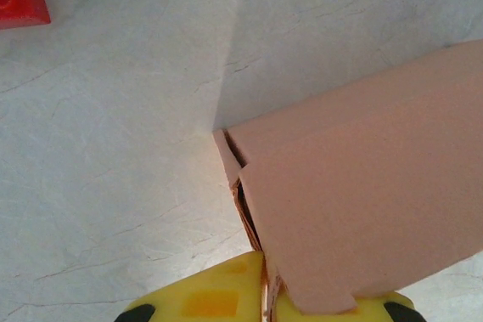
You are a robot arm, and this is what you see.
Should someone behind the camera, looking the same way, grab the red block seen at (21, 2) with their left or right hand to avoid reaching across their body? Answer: left
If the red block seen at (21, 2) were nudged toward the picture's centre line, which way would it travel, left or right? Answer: right
